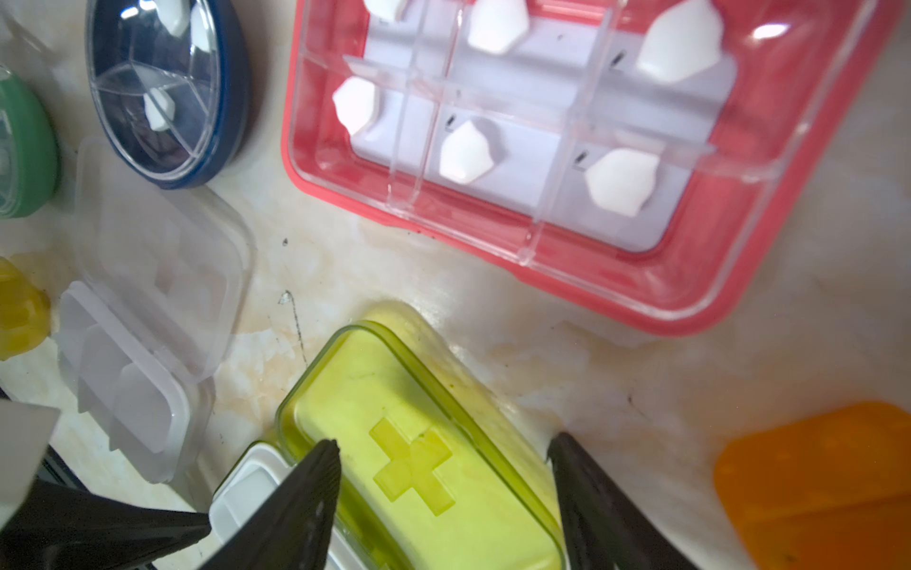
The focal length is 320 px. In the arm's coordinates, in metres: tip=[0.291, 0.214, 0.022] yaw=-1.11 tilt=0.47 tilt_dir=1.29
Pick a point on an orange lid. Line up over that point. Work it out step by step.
Orange lid: at (813, 483)
Spot straight below the gripper: (463, 430)
Gap right in the image ≈ 0.080 m
Gap up in the image ≈ 0.015 m, ignoring height (the point only appears below the landing spot because of the viewpoint)
Image right, in the arm's axes = (cos(yaw), sin(yaw)) = (cos(-1.11), sin(-1.11)) = (0.445, -0.896)
Image up, in the arm's axes = (-sin(yaw), cos(yaw)) = (0.896, 0.445)
Move = gap right * image right + gap up * image up = 0.080 * (0.445, -0.896) + 0.015 * (0.896, 0.445) = (0.049, -0.065) m
New position = tip + move = (0.291, 0.214) + (0.049, -0.065) = (0.340, 0.149) m
Distance to move = sqrt(0.049^2 + (-0.065)^2) = 0.081 m
Already lined up (within 0.02 m)? 0.081 >= 0.02, so no
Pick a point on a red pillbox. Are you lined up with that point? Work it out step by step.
Red pillbox: at (542, 147)
Spot straight below the gripper: (463, 430)
Gap right in the image ≈ 0.022 m
Gap up in the image ≈ 0.083 m
Image right, in the arm's axes = (cos(yaw), sin(yaw)) = (cos(-1.11), sin(-1.11)) = (0.445, -0.896)
Image up, in the arm's axes = (-sin(yaw), cos(yaw)) = (0.896, 0.445)
Move = gap right * image right + gap up * image up = 0.022 * (0.445, -0.896) + 0.083 * (0.896, 0.445) = (0.084, 0.017) m
New position = tip + move = (0.291, 0.214) + (0.084, 0.017) = (0.375, 0.231) m
Distance to move = sqrt(0.084^2 + 0.017^2) = 0.086 m
Lined up (within 0.02 m)? 0.086 >= 0.02, so no
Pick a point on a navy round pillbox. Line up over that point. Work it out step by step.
Navy round pillbox: at (163, 90)
Spot straight below the gripper: (463, 430)
Gap right in the image ≈ -0.116 m
Gap up in the image ≈ 0.111 m
Image right, in the arm's axes = (cos(yaw), sin(yaw)) = (cos(-1.11), sin(-1.11)) = (0.445, -0.896)
Image up, in the arm's axes = (-sin(yaw), cos(yaw)) = (0.896, 0.445)
Move = gap right * image right + gap up * image up = -0.116 * (0.445, -0.896) + 0.111 * (0.896, 0.445) = (0.048, 0.153) m
New position = tip + move = (0.291, 0.214) + (0.048, 0.153) = (0.339, 0.367) m
Distance to move = sqrt(0.048^2 + 0.153^2) = 0.160 m
Already lined up (within 0.02 m)? 0.160 >= 0.02, so no
